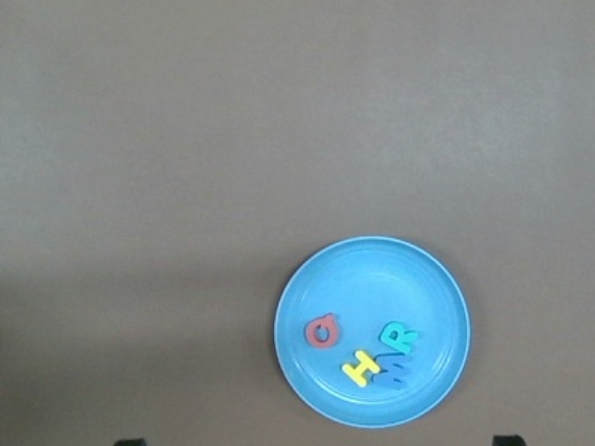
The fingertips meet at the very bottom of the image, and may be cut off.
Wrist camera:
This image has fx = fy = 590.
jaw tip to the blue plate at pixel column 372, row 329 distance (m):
0.45
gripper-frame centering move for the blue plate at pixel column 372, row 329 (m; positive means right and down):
[0.03, 0.09]
